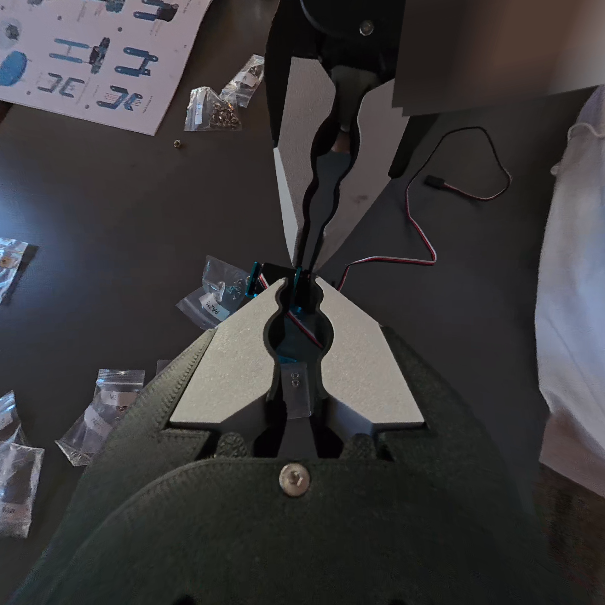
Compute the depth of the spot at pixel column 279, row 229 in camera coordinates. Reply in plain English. The distance from the camera to the spot at pixel column 279, row 229 is 22.2 centimetres.
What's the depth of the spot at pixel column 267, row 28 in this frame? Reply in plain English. The spot at pixel column 267, row 28 appears at a camera distance of 27.2 centimetres.
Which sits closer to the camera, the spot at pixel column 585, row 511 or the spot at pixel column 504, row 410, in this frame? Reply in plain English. In the comparison between the spot at pixel column 585, row 511 and the spot at pixel column 504, row 410, the closer to the camera is the spot at pixel column 504, row 410.
